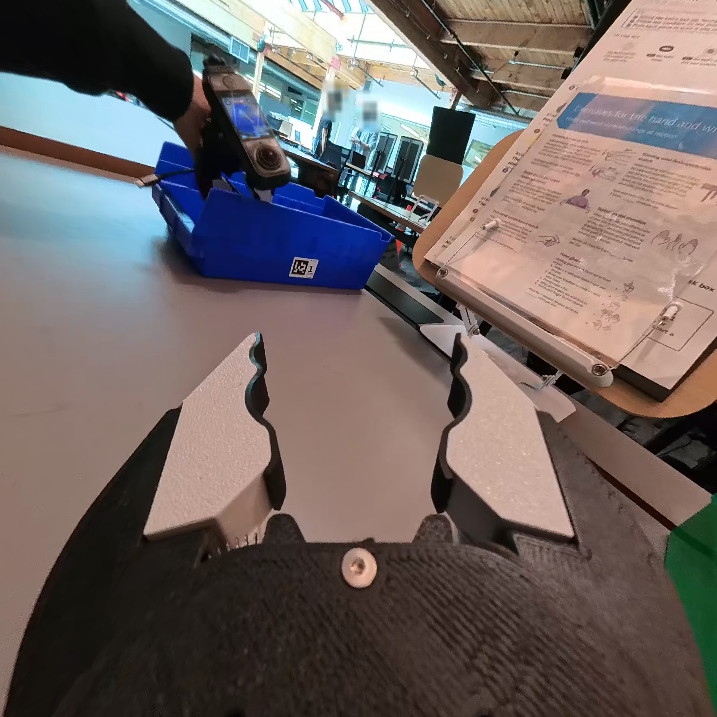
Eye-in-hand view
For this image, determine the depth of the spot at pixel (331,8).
About 4.902 metres.

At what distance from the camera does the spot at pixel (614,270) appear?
About 0.307 metres.

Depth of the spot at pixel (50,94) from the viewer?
About 0.798 metres.

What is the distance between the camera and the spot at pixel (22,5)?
About 0.213 metres.

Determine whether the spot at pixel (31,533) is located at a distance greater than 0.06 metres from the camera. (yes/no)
Yes.

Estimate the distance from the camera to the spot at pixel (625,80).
About 0.350 metres.

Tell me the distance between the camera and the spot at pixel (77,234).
About 0.332 metres.

